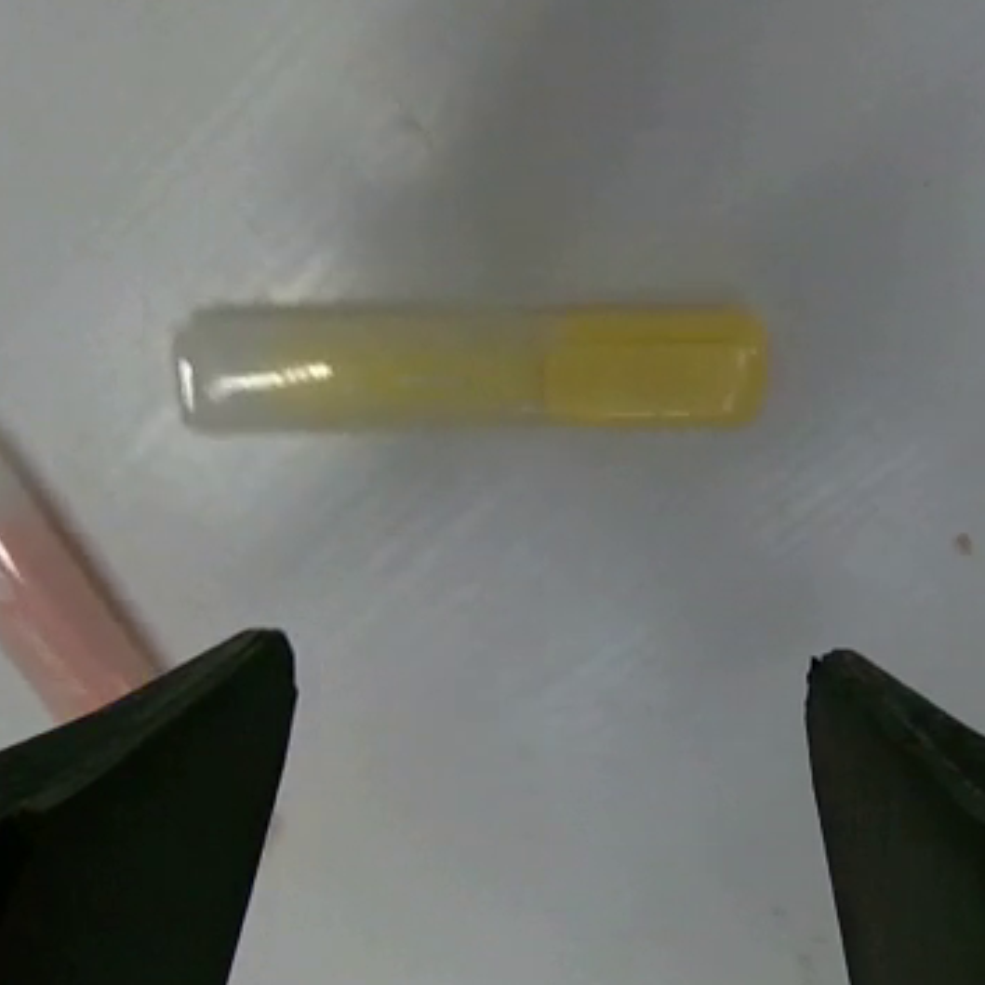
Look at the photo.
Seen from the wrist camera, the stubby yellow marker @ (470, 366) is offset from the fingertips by 1.9 cm left.
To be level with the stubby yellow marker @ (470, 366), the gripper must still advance 8.5 cm.
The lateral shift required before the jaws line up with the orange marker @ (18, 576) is 11.7 cm left.
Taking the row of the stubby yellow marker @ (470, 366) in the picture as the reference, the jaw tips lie below it.
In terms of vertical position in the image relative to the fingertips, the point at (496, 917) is further down.
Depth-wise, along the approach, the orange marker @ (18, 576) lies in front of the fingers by 6.0 cm.
